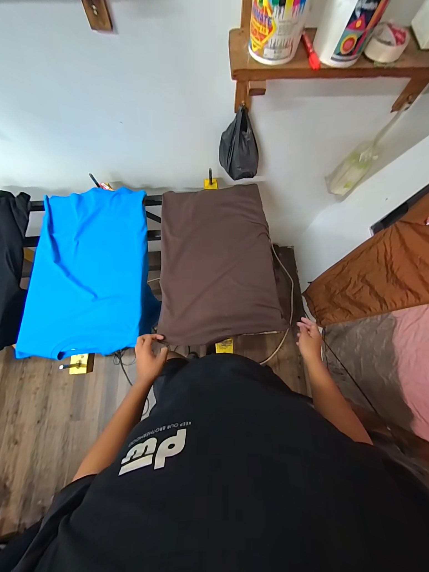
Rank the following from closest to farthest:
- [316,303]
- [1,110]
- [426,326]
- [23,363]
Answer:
[426,326] → [1,110] → [316,303] → [23,363]

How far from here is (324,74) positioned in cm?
43.7

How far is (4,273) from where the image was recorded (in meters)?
0.713

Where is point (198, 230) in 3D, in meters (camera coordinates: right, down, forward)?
(-0.060, -0.209, 0.747)

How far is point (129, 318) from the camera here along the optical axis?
2.216 feet

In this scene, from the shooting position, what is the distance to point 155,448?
0.231 m

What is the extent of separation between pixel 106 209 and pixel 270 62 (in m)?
0.701

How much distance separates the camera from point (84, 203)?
0.821 m

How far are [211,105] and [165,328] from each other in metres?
1.102

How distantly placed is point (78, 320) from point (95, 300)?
83mm

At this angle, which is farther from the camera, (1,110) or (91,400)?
(91,400)

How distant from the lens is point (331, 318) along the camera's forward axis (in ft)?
3.768

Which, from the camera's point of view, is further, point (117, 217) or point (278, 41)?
point (117, 217)

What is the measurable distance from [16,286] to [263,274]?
905 mm

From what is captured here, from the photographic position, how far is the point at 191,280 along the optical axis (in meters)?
0.729

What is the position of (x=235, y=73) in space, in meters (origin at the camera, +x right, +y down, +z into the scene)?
(0.047, -0.474, 0.440)

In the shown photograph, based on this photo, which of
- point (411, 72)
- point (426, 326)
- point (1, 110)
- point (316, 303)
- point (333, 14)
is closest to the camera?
point (333, 14)

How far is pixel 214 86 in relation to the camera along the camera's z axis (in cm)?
92.5

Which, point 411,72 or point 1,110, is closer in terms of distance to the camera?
point 411,72

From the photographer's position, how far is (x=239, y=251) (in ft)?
2.412

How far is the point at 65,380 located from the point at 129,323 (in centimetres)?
116.4

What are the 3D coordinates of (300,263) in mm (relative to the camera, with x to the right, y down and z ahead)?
(669, -173, 1527)

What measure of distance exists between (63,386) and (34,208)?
118.6 centimetres
